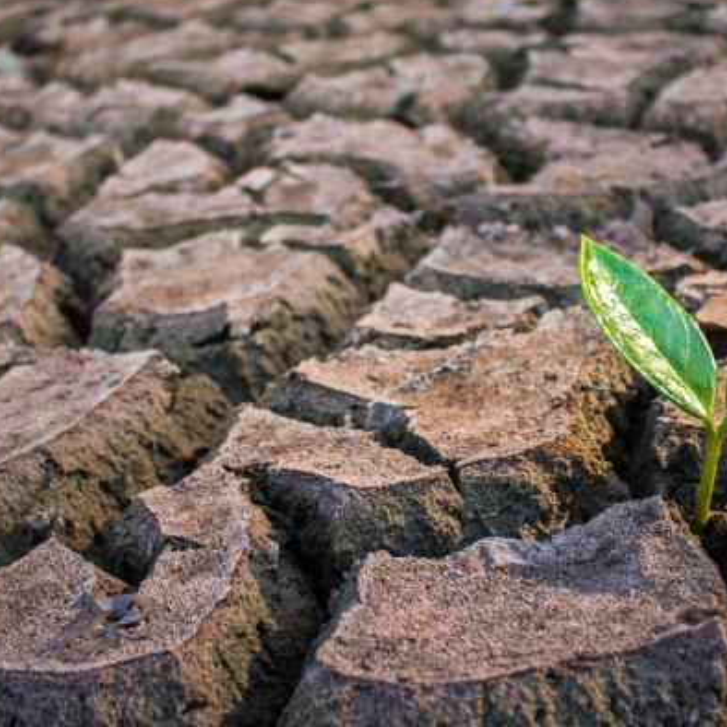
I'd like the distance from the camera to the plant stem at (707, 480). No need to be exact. 11 inches.
